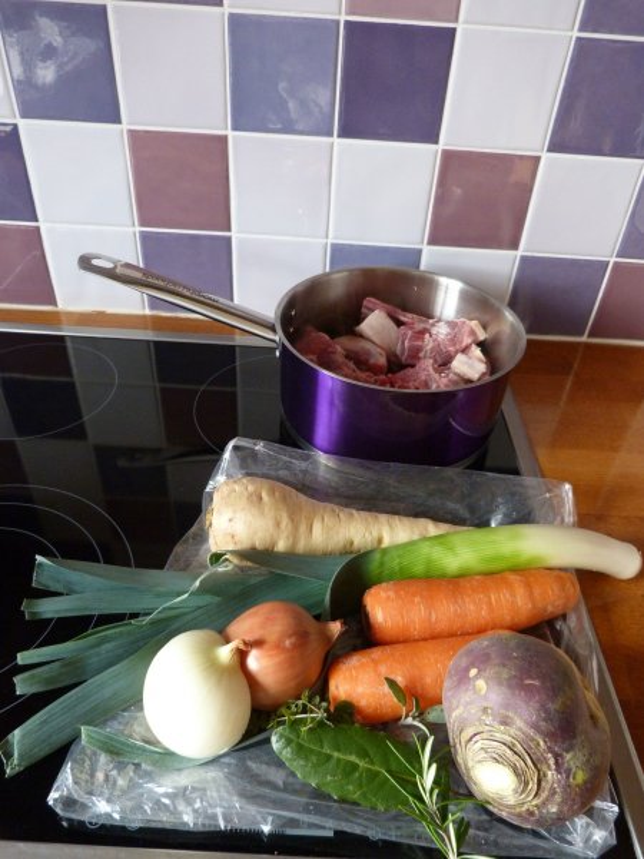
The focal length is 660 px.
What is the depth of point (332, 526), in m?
0.687
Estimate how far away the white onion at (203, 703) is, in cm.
51.7
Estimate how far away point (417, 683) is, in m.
0.592
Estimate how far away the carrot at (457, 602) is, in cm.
63.0
